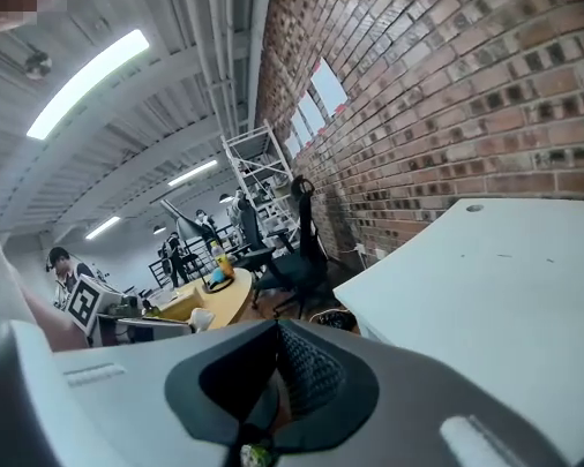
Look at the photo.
the surface at (225, 81) vs the surface at (341, 180) nearer: surface at (341, 180)
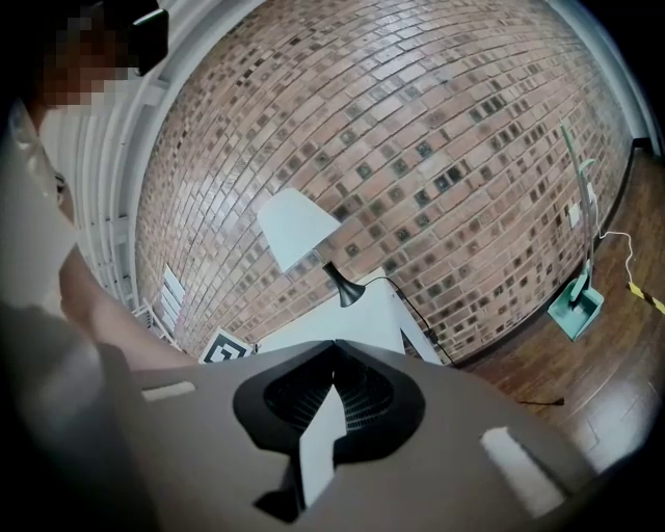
the surface at (297, 272) vs the surface at (293, 214) nearer: surface at (293, 214)
